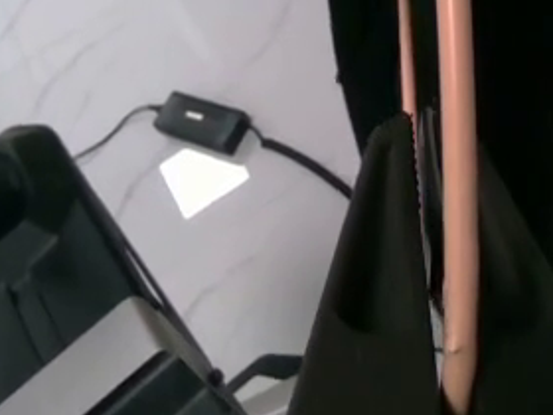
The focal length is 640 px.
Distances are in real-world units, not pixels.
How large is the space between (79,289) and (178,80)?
3.724 feet

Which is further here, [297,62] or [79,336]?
[297,62]

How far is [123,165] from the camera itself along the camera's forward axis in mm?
1532

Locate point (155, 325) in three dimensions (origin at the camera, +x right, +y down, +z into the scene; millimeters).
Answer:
(-83, 81, 471)

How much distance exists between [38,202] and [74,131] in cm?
114.3

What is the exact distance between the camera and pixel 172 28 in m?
1.647

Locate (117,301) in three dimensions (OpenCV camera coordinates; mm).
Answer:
(-112, 66, 486)

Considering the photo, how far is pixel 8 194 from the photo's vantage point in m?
0.525

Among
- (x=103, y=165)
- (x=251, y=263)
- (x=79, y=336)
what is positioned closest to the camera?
(x=79, y=336)

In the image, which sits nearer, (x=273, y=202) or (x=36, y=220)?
(x=36, y=220)

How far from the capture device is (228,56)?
1.551 m

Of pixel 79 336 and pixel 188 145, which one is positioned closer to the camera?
pixel 79 336

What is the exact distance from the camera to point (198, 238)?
1387 mm

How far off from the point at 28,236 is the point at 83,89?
1.219 m

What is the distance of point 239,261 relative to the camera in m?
1.331

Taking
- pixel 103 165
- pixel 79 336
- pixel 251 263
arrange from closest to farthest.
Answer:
pixel 79 336
pixel 251 263
pixel 103 165

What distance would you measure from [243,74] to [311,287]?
0.554m

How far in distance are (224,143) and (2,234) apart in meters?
0.898

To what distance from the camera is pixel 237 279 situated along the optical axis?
4.323ft

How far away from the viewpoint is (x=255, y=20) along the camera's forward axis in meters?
1.571

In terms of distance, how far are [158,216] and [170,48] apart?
0.455 metres

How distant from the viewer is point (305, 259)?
1.279m

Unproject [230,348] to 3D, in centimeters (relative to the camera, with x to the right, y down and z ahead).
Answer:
(-8.4, 26.7, 127.0)
